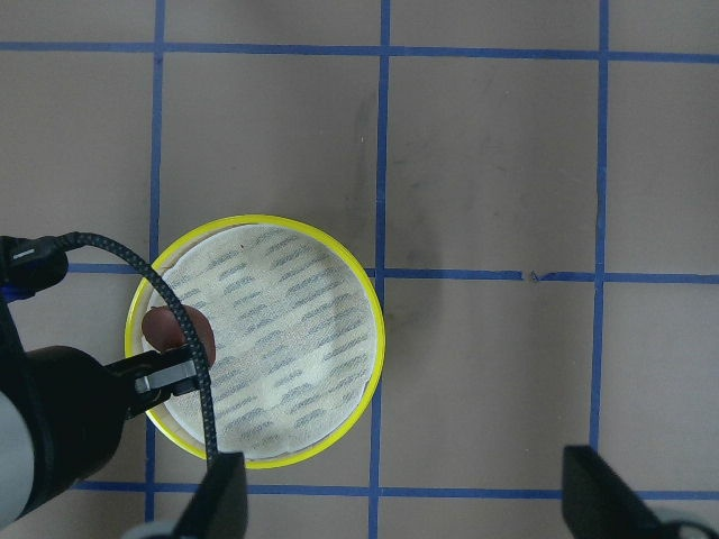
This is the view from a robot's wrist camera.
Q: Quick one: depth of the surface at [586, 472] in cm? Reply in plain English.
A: It's 12.9 centimeters away.
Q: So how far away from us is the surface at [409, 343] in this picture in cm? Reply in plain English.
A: Estimated at 56.1 centimeters.
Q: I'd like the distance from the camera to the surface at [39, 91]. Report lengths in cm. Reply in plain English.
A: Its depth is about 55.2 centimeters.
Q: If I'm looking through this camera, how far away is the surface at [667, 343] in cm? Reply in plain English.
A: The camera is 56.1 centimeters from the surface at [667, 343].
